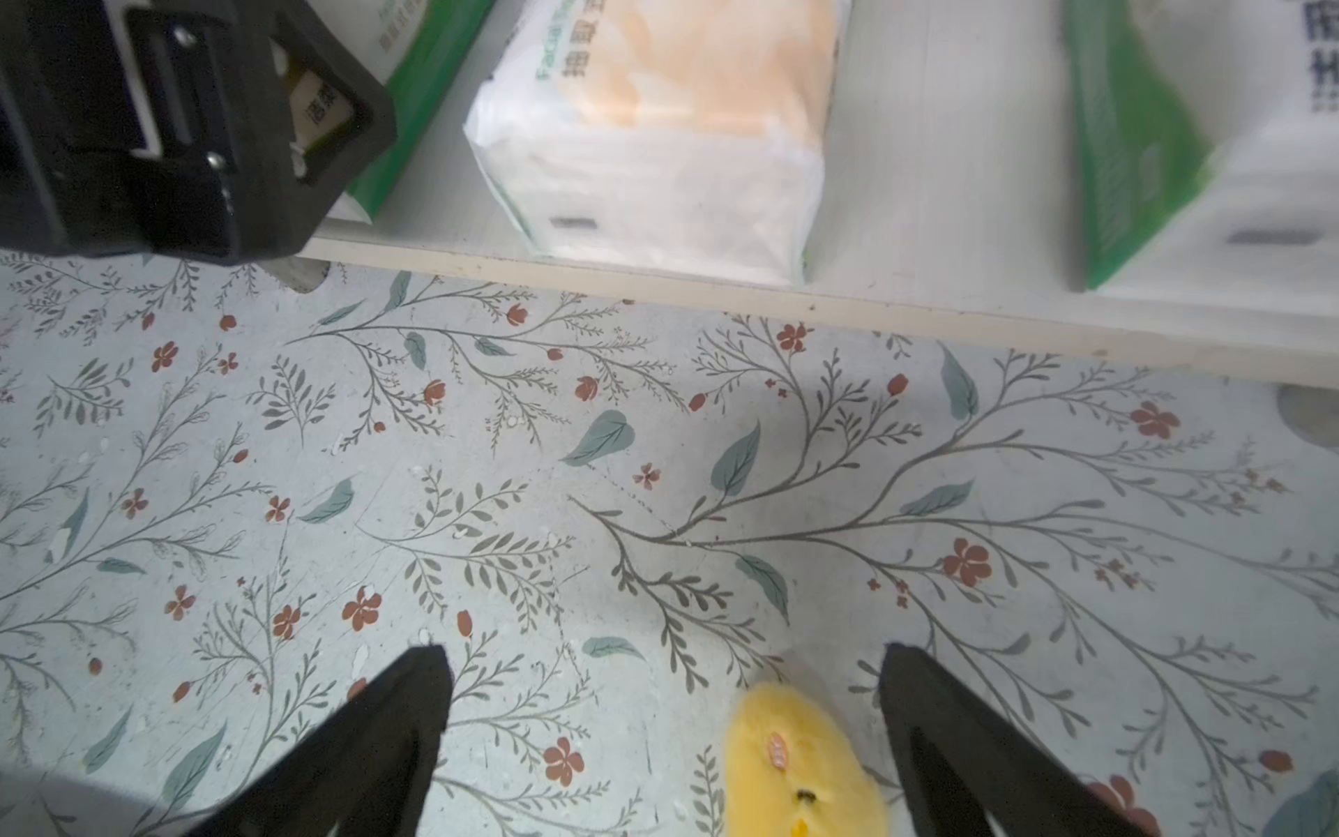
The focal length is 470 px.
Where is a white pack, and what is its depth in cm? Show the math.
Pixel: (648, 120)
Edge pixels: (473, 104), (822, 143)
Size in the image = √((822 - 473)² + (143 - 104)²) = 351 px
Actual size ≈ 8.4 cm
Distance from the camera = focal length · actual size / size in the image = 470 · 8.4 / 351 = 11.2 cm
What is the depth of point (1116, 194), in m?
0.12
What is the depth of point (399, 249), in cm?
17.9
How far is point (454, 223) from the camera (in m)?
0.18
